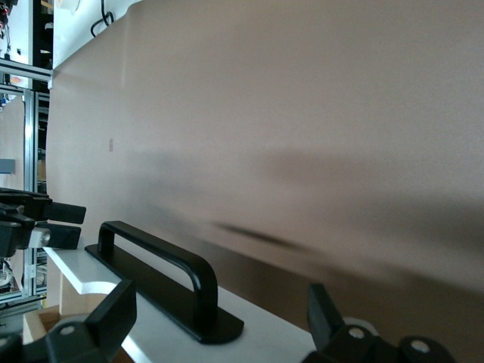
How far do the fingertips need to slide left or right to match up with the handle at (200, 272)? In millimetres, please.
Left by 15 mm.
